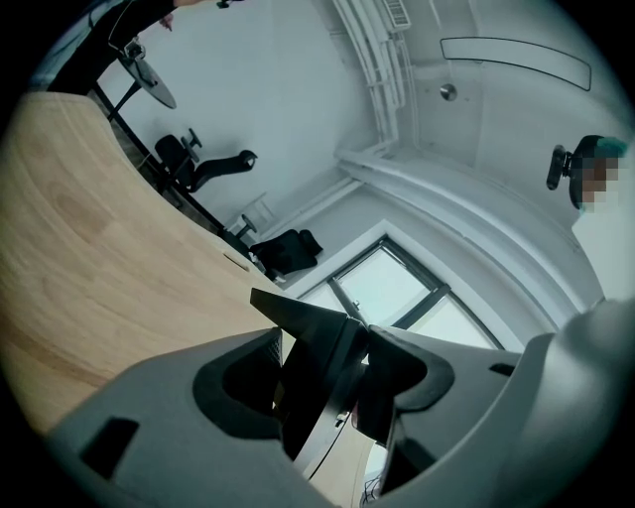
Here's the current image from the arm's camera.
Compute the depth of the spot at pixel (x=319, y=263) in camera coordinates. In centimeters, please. 164.0 cm.
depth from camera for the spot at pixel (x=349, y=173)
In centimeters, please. 195.6 cm.
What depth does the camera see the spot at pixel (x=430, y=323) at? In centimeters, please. 117.3 cm.
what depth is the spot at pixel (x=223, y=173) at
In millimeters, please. 1191 mm.
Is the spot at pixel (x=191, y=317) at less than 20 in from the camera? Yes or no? Yes.
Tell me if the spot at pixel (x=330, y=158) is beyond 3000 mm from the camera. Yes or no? No.
